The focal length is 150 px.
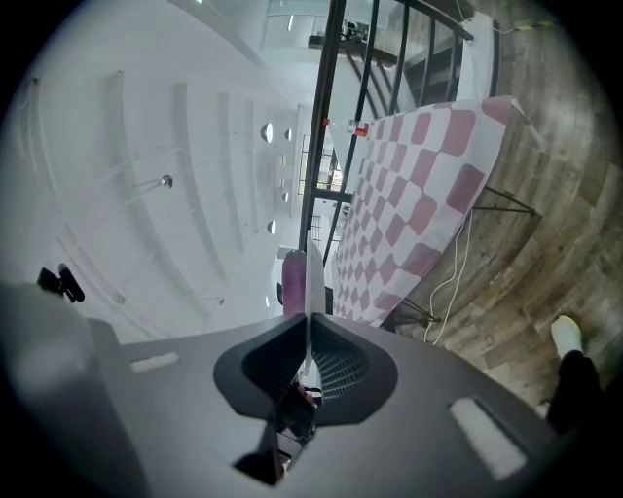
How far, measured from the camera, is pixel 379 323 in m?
0.524

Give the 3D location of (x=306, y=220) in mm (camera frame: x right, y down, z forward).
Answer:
(-40, -188, 1057)

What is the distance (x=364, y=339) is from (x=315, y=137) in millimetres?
916

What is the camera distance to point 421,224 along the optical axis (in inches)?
11.13

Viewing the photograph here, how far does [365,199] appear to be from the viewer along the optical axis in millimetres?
639

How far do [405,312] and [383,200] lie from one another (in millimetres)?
1196

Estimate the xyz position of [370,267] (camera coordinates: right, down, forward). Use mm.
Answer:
(219, 82, 524)

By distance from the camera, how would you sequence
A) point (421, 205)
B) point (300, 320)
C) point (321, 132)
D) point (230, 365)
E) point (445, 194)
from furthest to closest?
1. point (321, 132)
2. point (421, 205)
3. point (445, 194)
4. point (300, 320)
5. point (230, 365)

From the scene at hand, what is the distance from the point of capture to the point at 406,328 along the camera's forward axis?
1.131 metres

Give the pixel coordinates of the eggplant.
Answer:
(292, 287)

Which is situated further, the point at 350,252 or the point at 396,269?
the point at 350,252

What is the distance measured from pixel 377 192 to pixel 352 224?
0.290 metres

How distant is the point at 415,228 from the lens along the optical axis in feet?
0.991

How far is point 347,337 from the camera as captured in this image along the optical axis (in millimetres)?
72

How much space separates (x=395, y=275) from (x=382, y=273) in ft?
0.233

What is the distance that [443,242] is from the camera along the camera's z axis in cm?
24.9

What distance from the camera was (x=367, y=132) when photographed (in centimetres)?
54.7

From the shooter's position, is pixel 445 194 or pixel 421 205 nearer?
pixel 445 194
